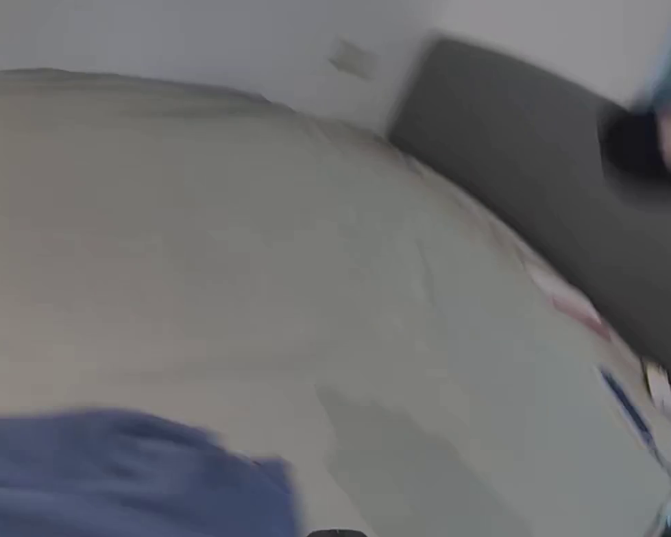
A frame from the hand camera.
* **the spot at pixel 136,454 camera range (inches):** 6.7
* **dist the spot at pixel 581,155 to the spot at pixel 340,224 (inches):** 31.0
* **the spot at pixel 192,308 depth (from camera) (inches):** 11.5
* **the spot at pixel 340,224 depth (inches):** 22.0
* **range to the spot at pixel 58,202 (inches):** 13.4
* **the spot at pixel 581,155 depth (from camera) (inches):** 35.9
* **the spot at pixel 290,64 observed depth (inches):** 50.0
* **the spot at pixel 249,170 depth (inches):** 23.8
